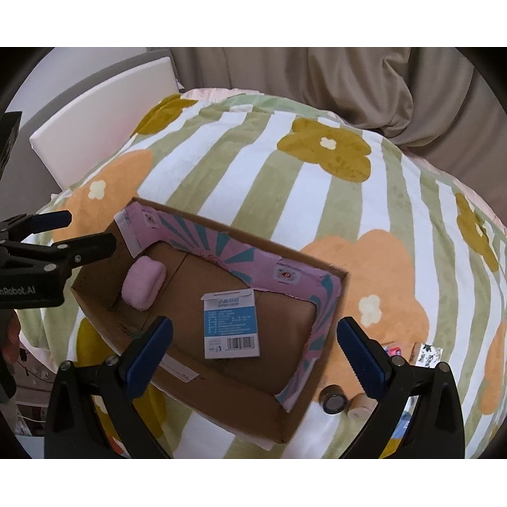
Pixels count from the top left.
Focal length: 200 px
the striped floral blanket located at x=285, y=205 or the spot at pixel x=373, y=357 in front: the spot at pixel x=373, y=357
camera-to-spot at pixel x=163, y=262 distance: 27.6 cm
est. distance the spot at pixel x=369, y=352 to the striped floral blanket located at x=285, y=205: 28.1 cm
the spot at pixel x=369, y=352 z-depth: 7.1 cm
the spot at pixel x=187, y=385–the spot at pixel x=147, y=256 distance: 19.8 cm
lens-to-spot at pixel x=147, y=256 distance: 25.9 cm
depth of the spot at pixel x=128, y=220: 23.2 cm
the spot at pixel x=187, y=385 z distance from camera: 13.2 cm
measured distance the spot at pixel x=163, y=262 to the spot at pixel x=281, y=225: 19.3 cm
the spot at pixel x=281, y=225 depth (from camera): 30.2 cm
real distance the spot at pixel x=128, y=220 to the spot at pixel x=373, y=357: 30.3 cm
